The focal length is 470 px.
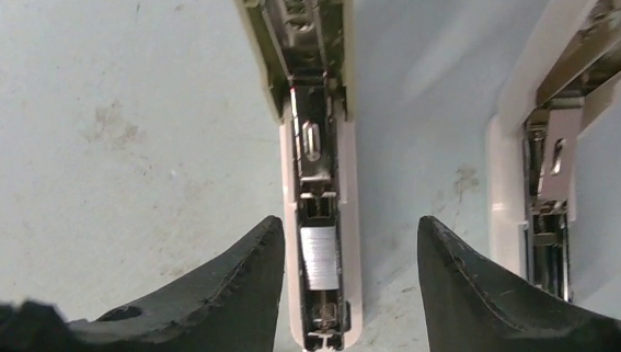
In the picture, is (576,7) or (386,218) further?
(386,218)

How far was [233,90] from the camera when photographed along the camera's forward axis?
0.198 metres

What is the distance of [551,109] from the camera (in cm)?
14.5

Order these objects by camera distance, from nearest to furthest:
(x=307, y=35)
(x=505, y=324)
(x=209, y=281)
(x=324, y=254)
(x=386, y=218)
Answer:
(x=505, y=324)
(x=209, y=281)
(x=307, y=35)
(x=324, y=254)
(x=386, y=218)

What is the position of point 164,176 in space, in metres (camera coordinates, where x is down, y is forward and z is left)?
(0.000, 0.202, 0.060)

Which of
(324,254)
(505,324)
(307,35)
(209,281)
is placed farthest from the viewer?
(324,254)

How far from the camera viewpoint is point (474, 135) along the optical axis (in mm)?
191

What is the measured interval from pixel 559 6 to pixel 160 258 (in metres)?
0.174

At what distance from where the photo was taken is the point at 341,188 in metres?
0.170

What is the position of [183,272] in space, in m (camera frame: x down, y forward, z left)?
(0.041, 0.204, 0.053)

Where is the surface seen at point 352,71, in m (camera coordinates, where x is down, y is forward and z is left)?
(-0.031, 0.142, -0.013)

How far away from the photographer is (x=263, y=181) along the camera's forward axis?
19.9 cm

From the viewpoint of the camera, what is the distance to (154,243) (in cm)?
20.5

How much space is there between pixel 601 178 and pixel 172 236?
182 millimetres

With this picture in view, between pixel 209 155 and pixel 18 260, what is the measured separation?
0.094 m

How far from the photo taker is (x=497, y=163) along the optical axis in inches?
7.17

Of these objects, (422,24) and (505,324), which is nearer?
(505,324)

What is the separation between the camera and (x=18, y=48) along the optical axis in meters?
0.204

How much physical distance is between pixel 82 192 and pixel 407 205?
136mm

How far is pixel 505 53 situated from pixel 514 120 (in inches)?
1.85

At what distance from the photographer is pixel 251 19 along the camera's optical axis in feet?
0.376

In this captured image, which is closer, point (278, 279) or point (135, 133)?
point (278, 279)

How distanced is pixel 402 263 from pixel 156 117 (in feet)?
0.391
